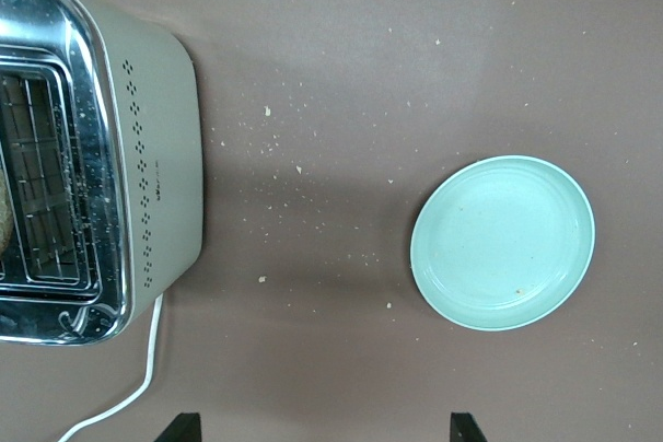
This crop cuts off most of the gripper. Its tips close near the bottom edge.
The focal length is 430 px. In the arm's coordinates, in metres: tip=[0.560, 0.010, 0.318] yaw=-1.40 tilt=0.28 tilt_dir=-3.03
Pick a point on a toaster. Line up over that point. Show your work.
Toaster: at (101, 136)
Going straight down, the gripper lands at: (348, 212)
Gap right in the image ~ -0.149 m
Gap up in the image ~ 0.099 m
Image right, in the arm's axes = (cos(yaw), sin(yaw)) = (cos(-1.40), sin(-1.40)) = (0.170, -0.985)
Image up, in the arm's axes = (-sin(yaw), cos(yaw)) = (0.985, 0.170)
Move = gap right * image right + gap up * image up = -0.149 * (0.170, -0.985) + 0.099 * (0.985, 0.170) = (0.072, 0.164) m
New position = tip + move = (0.560, 0.010) + (0.072, 0.164) = (0.632, 0.174) m
Distance to move = sqrt(0.072**2 + 0.164**2) = 0.179 m
Lined up before moving (within 0.02 m)? 0.179 >= 0.02, so no
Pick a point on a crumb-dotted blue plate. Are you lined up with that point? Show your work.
Crumb-dotted blue plate: at (504, 234)
Going straight down, the gripper lands at: (348, 212)
Gap right in the image ~ 0.174 m
Gap up in the image ~ -0.028 m
Image right, in the arm's axes = (cos(yaw), sin(yaw)) = (cos(-1.40), sin(-1.40)) = (0.170, -0.985)
Image up, in the arm's axes = (-sin(yaw), cos(yaw)) = (0.985, 0.170)
Move = gap right * image right + gap up * image up = 0.174 * (0.170, -0.985) + (-0.028) * (0.985, 0.170) = (0.002, -0.176) m
New position = tip + move = (0.560, 0.010) + (0.002, -0.176) = (0.562, -0.166) m
Distance to move = sqrt(0.002**2 + (-0.176)**2) = 0.176 m
Lined up (within 0.02 m)? 0.176 >= 0.02, so no
